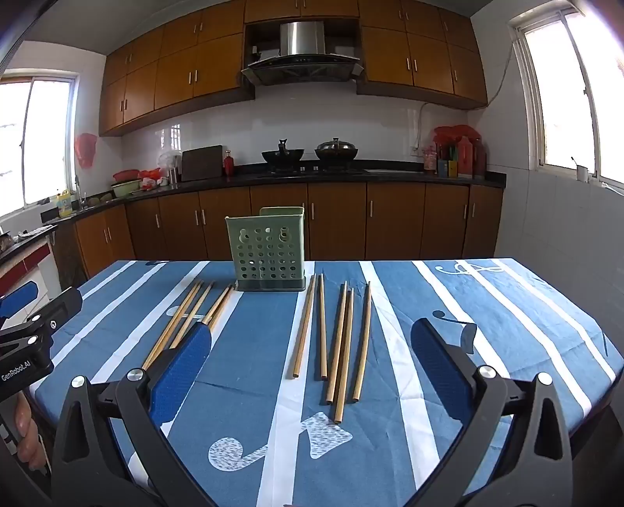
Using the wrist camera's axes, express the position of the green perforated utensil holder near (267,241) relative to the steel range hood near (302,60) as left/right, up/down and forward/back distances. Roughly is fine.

left: 1 cm, down: 132 cm, back: 88 cm

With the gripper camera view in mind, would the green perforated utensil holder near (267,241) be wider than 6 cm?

yes

